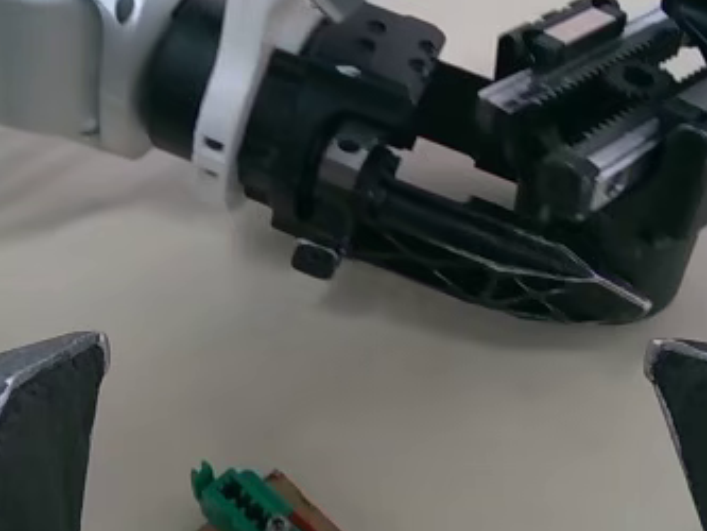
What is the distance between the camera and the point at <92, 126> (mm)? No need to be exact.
The point at <92, 126> is at a depth of 223 mm.
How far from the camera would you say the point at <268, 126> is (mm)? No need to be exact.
The z-distance from the camera to the point at <268, 126> is 203 mm.
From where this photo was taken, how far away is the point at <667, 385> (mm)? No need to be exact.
Along the camera's viewing axis, the point at <667, 385> is 102 mm out.
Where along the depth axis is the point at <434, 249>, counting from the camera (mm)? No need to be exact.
The camera sees the point at <434, 249> at a depth of 207 mm.
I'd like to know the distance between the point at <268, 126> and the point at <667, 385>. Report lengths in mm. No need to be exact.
Taking depth into account, the point at <268, 126> and the point at <667, 385> are 127 mm apart.
